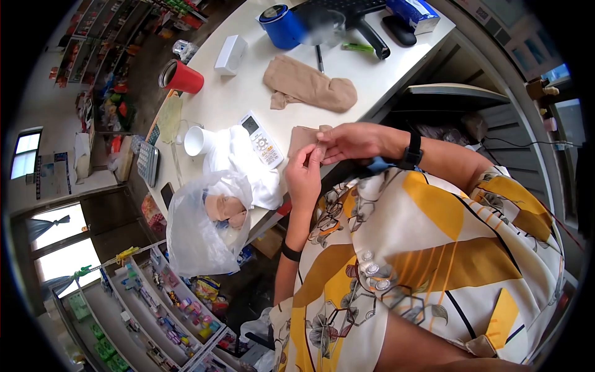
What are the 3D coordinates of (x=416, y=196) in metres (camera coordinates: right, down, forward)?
(0.145, 0.006, 0.207)

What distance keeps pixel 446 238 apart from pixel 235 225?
462 millimetres

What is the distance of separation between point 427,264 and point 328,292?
12.6cm

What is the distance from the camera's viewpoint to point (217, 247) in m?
0.442

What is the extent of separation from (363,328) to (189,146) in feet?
1.669

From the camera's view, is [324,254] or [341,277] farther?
[324,254]

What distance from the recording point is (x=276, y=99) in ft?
1.410

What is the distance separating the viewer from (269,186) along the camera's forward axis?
0.433 metres

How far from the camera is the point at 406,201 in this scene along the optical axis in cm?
21.6

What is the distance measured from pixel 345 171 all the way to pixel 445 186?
1320 mm

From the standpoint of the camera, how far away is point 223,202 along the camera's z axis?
0.459m

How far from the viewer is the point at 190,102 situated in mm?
515

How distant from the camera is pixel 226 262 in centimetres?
44.6

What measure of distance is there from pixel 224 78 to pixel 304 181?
1.367 feet

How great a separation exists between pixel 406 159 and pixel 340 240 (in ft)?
0.613

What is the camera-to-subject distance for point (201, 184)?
0.357 metres

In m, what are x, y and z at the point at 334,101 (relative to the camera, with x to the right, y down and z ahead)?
(0.078, -0.203, 0.393)

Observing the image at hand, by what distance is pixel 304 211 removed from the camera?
14.19 inches

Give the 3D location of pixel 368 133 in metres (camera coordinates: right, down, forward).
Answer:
(0.125, -0.105, 0.321)
